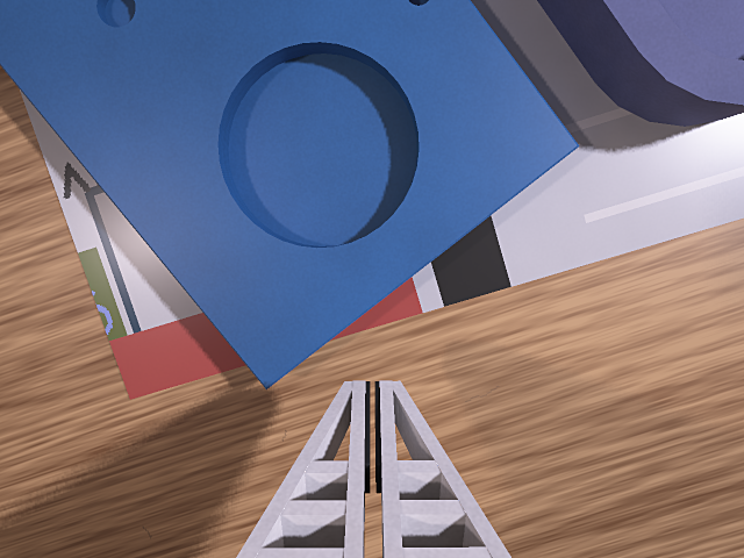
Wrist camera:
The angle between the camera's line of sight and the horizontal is 84 degrees.
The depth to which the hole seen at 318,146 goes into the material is 0.9 centimetres.
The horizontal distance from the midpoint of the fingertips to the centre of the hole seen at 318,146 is 5.4 centimetres.
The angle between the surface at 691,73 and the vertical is 90 degrees.
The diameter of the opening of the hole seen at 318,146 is 4.8 centimetres.
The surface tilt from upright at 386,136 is 90 degrees.
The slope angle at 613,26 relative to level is 89 degrees.
